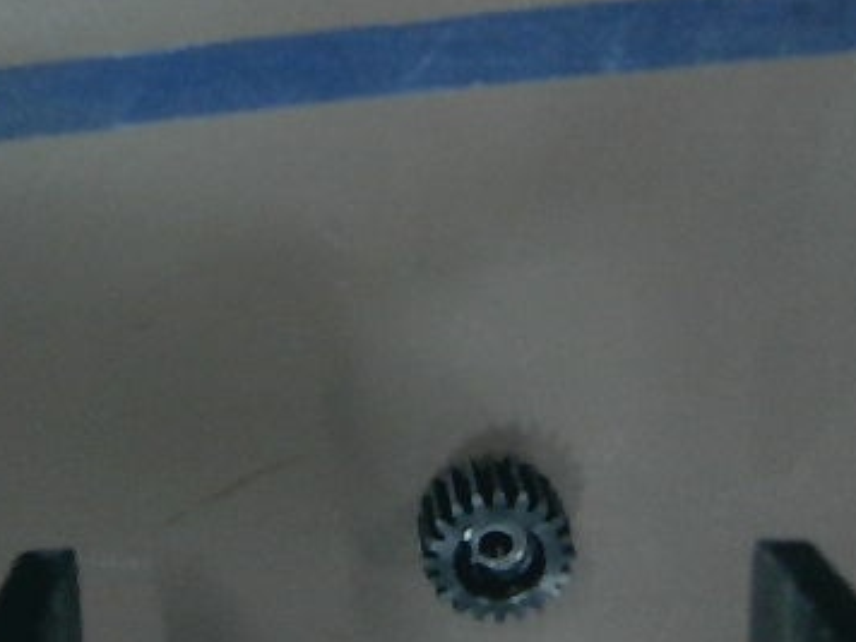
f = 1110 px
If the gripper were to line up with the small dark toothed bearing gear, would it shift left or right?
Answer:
right
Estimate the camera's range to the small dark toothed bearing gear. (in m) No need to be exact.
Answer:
0.16
